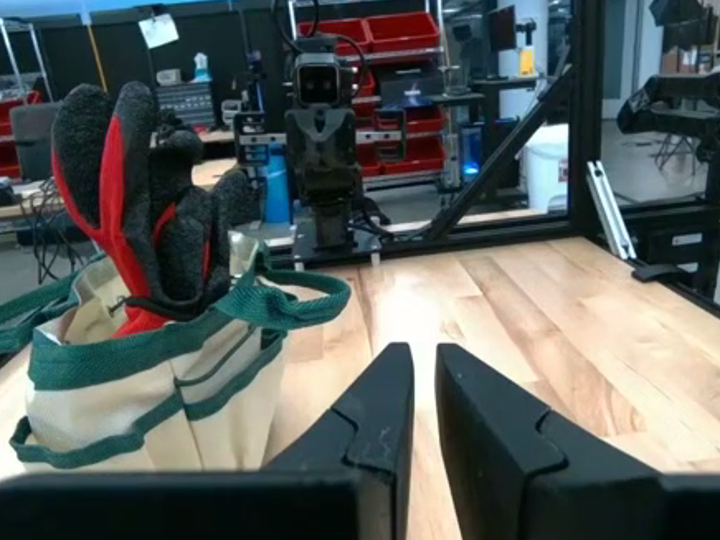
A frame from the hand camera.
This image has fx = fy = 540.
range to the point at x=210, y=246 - 296 millimeters.
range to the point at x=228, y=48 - 4368 millimeters.
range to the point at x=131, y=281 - 264 millimeters.
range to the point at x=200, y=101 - 4484 millimeters.
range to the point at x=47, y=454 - 239 millimeters.
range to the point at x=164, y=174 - 281 millimeters.
